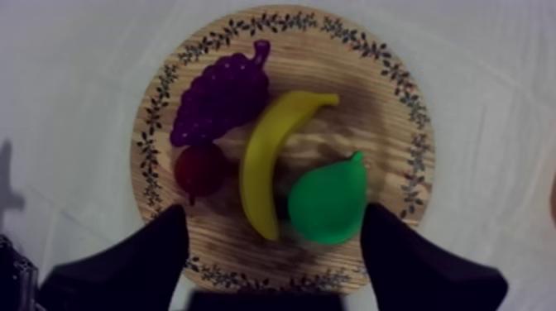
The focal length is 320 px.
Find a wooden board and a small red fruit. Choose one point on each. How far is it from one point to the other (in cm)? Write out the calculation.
Wooden board: pixel (390, 90), depth ~ 29.5 cm
Small red fruit: pixel (199, 169), depth ~ 27.9 cm
Difference across the image ~ 19.2 cm
Depth difference = 29.5 - 27.9 = 1.6 cm
Distance = sqrt(difference across the image**2 + depth difference**2) = sqrt(19.2**2 + 1.6**2) = 19.3 cm
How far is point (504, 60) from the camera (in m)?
0.300
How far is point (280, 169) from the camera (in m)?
0.305
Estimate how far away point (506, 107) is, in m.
0.298
